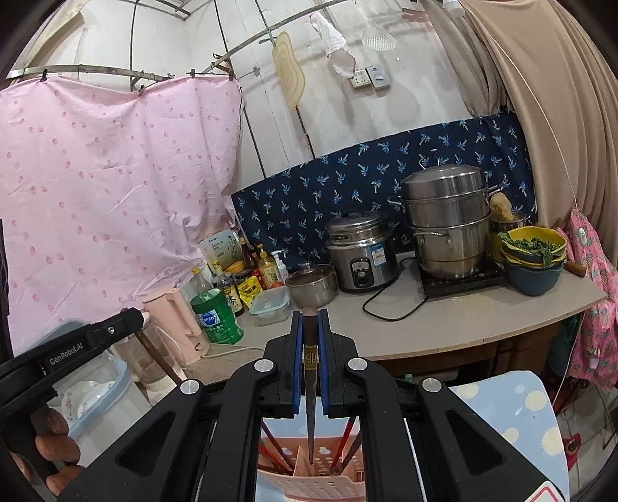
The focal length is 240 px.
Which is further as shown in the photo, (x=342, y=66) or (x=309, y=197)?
(x=309, y=197)

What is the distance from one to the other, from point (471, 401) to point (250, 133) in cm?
139.6

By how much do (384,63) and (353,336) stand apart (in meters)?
1.176

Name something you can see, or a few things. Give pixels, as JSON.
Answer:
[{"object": "dark chopstick", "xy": [309, 386]}]

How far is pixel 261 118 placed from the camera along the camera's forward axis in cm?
108.2

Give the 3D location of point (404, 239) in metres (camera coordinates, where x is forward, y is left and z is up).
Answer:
(1.000, -0.414, 0.089)

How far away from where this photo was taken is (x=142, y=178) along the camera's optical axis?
27.56 inches

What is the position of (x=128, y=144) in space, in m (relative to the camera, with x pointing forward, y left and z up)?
(0.635, 0.697, 0.440)

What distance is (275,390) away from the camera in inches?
2.74

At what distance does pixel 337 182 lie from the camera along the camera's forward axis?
0.990 m

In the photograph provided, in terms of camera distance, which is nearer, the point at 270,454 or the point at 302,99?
the point at 270,454

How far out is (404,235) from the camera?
99.2 centimetres

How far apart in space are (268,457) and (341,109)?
1236mm

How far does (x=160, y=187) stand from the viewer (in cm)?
80.2

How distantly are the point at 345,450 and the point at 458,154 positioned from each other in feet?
3.417

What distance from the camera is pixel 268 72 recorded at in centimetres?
96.6

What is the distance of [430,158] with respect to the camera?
32.61 inches

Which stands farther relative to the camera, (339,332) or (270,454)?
(339,332)
